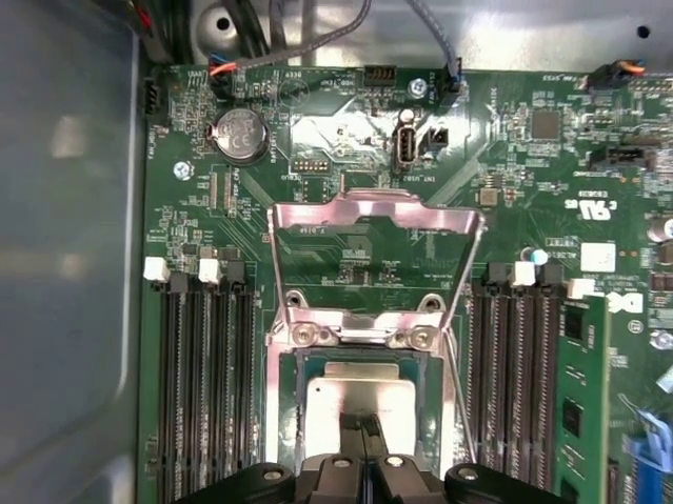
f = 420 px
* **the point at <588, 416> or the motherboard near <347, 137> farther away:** the motherboard near <347, 137>
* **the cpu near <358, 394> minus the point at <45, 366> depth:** 0.04 m
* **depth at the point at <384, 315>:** 0.16 m
